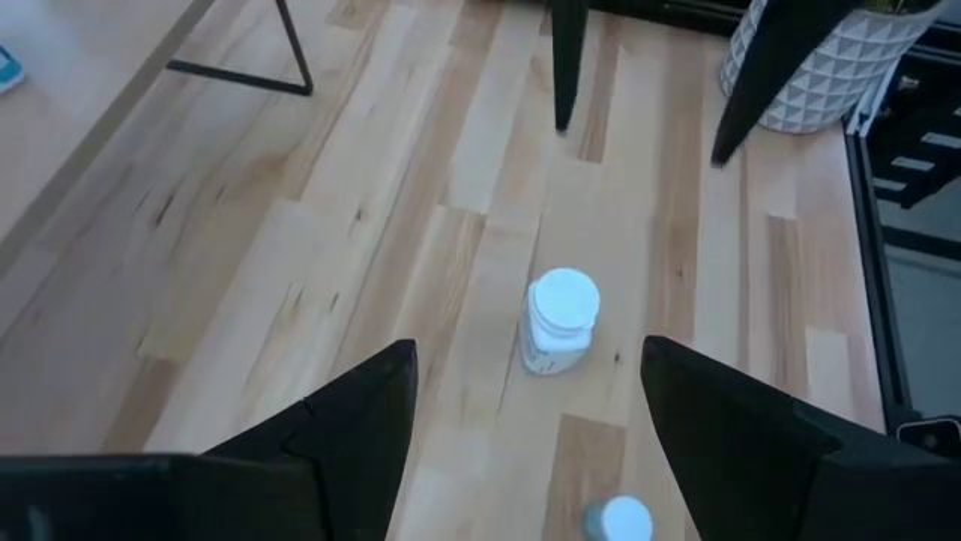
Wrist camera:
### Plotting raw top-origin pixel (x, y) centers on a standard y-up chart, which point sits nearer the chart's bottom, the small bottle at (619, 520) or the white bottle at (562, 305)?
the white bottle

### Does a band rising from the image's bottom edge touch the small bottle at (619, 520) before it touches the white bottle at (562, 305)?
yes

